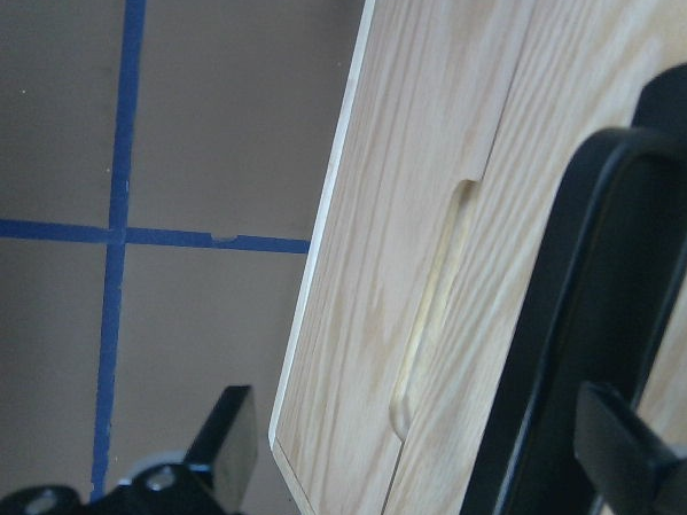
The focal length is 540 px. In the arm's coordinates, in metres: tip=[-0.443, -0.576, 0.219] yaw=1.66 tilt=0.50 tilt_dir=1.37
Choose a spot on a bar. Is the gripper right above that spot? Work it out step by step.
Bar: at (574, 341)
Where the gripper would land: (240, 227)
Offset right in the picture ≈ 0.031 m
Offset up in the picture ≈ 0.024 m, after correcting for the viewing angle (in raw pixels, the point is below the landing spot)
Picture right, in the arm's axes = (cos(yaw), sin(yaw)) = (cos(1.66), sin(1.66)) = (-0.089, 0.996)
Picture up, in the arm's axes = (-sin(yaw), cos(yaw)) = (-0.996, -0.089)
Move = offset right · picture right + offset up · picture up = 0.031 · (-0.089, 0.996) + 0.024 · (-0.996, -0.089) = (-0.027, 0.029) m
Target = tip + move = (-0.443, -0.576) + (-0.027, 0.029) = (-0.470, -0.547) m
Distance to move = √((-0.027)² + 0.029²) = 0.040 m
Lined up (within 0.02 m)? 0.040 ≥ 0.02, so no
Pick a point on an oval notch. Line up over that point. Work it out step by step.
Oval notch: at (434, 306)
Where the gripper would land: (240, 227)
Offset right in the picture ≈ 0.049 m
Offset up in the picture ≈ -0.006 m
Picture right, in the arm's axes = (cos(yaw), sin(yaw)) = (cos(1.66), sin(1.66)) = (-0.089, 0.996)
Picture up, in the arm's axes = (-sin(yaw), cos(yaw)) = (-0.996, -0.089)
Move = offset right · picture right + offset up · picture up = 0.049 · (-0.089, 0.996) + (-0.006) · (-0.996, -0.089) = (0.002, 0.049) m
Target = tip + move = (-0.443, -0.576) + (0.002, 0.049) = (-0.441, -0.527) m
Distance to move = √(0.002² + 0.049²) = 0.049 m
Lined up before moving (within 0.02 m)? 0.049 ≥ 0.02, so no
